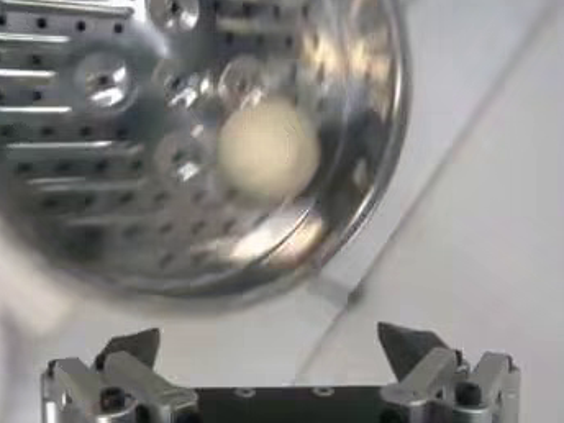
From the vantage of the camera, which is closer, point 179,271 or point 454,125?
point 179,271

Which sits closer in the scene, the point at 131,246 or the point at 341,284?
the point at 131,246

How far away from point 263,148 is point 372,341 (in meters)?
0.331

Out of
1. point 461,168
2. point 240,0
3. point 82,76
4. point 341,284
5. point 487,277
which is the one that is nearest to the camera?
point 82,76

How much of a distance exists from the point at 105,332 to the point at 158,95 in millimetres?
251

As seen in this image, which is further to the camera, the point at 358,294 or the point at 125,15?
the point at 358,294

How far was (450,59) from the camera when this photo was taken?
66.4cm

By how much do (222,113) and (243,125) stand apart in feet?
0.058

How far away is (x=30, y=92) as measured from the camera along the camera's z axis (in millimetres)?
334

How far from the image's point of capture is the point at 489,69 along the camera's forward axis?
69.3 centimetres

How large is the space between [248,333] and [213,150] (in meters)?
0.254

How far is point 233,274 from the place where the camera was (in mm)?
395

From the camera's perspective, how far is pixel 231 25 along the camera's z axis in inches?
15.09

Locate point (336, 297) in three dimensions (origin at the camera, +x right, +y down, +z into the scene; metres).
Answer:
(0.061, 0.097, 0.618)

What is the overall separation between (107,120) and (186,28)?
84mm

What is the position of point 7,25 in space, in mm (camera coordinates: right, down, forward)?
(-171, -116, 325)

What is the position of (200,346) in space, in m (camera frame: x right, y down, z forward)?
(-0.084, 0.139, 0.550)

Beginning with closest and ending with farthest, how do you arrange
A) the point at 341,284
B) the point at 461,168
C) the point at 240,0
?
the point at 240,0
the point at 341,284
the point at 461,168

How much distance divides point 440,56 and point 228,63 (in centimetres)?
36.2

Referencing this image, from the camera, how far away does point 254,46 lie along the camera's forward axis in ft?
1.283

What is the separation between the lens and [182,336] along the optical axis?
0.541 m

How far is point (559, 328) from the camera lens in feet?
1.901

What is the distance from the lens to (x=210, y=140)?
1.268 feet
